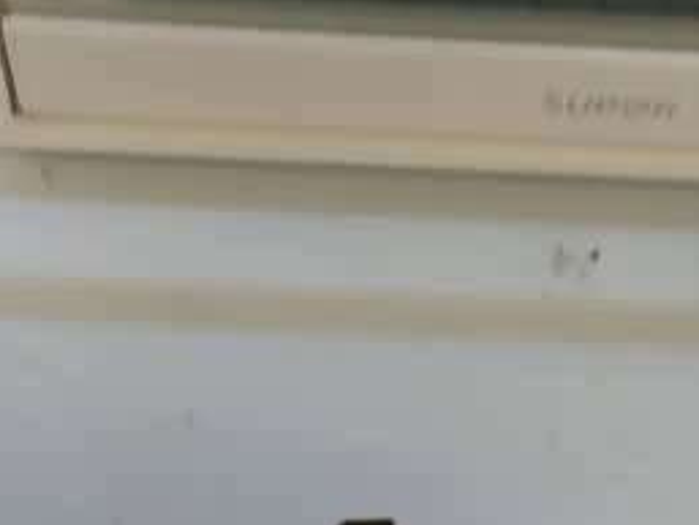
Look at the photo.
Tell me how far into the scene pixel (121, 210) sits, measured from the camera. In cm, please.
The depth is 55.2 centimeters.
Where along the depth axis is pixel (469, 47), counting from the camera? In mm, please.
Its depth is about 510 millimeters.
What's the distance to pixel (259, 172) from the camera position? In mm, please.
Roughly 565 millimeters from the viewpoint.
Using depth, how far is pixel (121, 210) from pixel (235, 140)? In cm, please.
That's roughly 4.6 centimeters.
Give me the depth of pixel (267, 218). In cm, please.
The camera is 55.1 centimeters from pixel (267, 218).
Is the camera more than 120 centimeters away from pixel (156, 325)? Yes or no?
no
